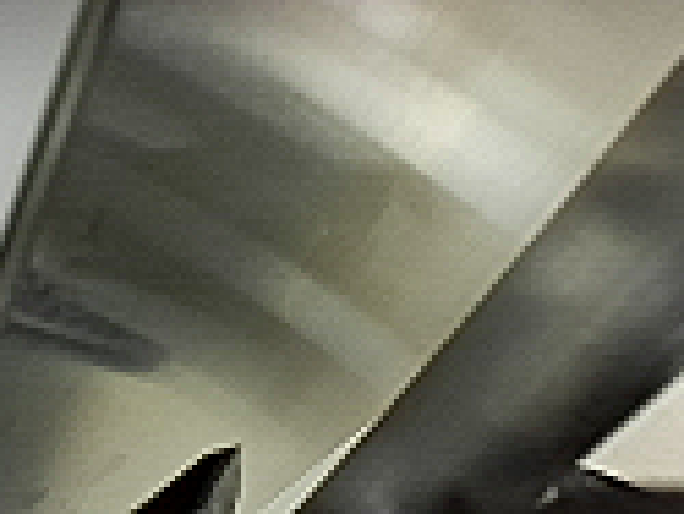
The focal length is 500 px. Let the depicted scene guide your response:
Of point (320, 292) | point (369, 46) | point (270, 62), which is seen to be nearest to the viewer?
point (270, 62)

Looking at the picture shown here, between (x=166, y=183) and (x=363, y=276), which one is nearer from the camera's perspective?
(x=166, y=183)

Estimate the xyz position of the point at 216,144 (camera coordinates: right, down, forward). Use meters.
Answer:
(-0.034, -0.030, 0.132)

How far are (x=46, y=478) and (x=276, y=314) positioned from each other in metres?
0.123

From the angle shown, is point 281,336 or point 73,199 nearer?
point 73,199

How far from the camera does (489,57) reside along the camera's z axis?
0.616 feet

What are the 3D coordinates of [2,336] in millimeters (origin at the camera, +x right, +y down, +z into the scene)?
(-89, 21, 127)

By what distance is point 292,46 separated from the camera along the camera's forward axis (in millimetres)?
125

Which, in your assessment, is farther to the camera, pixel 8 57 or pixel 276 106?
pixel 276 106

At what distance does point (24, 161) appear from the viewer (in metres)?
0.098

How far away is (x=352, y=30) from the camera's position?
13.6 cm

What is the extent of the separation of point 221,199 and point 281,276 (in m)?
0.061

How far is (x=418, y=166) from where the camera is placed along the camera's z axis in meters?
0.211

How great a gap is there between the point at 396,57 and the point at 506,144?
0.111m

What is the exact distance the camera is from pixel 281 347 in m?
0.255

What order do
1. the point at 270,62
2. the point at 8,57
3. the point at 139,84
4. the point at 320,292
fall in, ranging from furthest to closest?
the point at 320,292 > the point at 270,62 > the point at 139,84 > the point at 8,57

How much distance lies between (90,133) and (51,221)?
0.024 meters

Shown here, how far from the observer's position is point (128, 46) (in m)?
0.096

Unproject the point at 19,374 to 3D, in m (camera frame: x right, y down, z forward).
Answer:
(-0.095, 0.035, 0.142)

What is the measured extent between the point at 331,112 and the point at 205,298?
0.278 ft

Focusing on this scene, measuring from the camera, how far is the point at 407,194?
0.220m

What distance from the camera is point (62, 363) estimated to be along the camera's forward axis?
6.10 inches

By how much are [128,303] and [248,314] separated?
0.205 feet
